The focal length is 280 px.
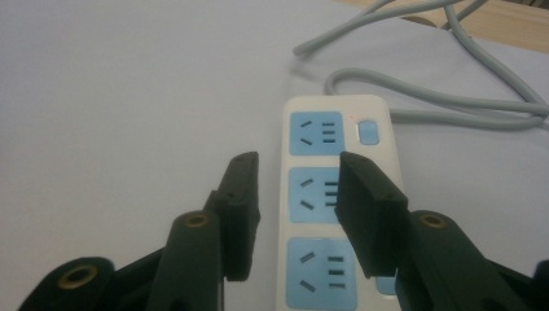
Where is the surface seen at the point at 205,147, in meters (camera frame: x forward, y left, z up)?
(0.218, 0.053, 0.006)

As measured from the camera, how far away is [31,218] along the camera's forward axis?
0.664 feet

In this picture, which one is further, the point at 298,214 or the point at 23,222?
the point at 23,222

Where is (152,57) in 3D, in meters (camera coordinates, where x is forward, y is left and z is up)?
(0.273, 0.119, 0.095)

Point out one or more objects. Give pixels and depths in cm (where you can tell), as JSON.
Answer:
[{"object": "white counter", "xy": [130, 97], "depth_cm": 25.0}, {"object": "power strip", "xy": [333, 195]}]

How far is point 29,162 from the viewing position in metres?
0.23

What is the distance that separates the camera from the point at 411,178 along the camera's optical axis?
19.2cm

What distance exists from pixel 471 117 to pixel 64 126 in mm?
329

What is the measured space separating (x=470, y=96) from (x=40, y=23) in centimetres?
44.5

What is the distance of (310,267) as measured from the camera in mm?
142

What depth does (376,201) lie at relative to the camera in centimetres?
7.2

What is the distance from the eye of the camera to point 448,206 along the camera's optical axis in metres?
0.18

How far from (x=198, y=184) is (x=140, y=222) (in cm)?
4.6

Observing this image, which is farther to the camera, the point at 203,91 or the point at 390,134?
the point at 203,91

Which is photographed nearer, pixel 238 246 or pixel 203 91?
pixel 238 246

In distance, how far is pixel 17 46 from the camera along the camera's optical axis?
0.30 m

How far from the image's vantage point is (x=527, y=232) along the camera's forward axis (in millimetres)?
170

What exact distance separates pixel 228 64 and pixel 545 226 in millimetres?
259
